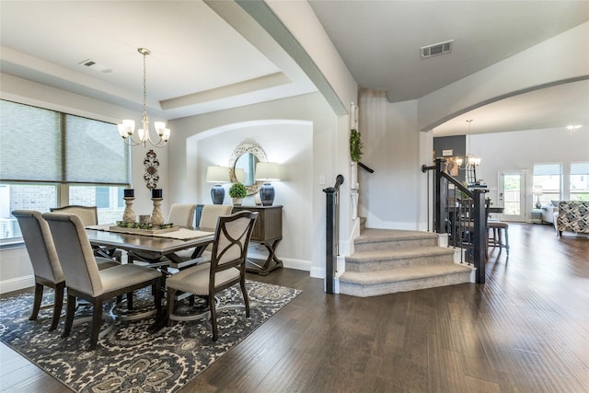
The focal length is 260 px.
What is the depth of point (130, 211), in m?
2.951
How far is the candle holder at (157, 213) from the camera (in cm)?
280.2
